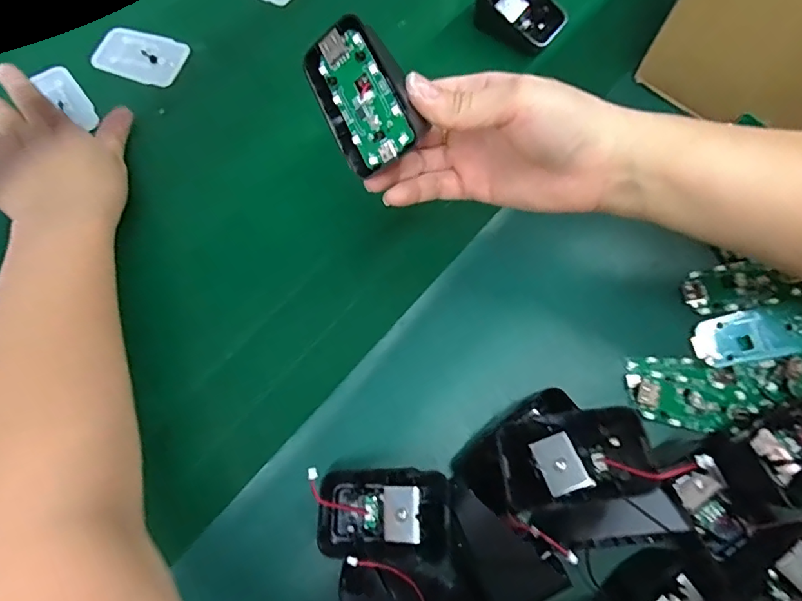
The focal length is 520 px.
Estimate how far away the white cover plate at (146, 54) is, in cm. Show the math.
Edges: (100, 42), (181, 69)
Physical size: about 6.8 cm
Apparent size = sqrt((181 - 100)^2 + (69 - 42)^2) = 85 px
Depth = focal length * physical size / apparent size = 520 * 6.8 / 85 = 41.6 cm
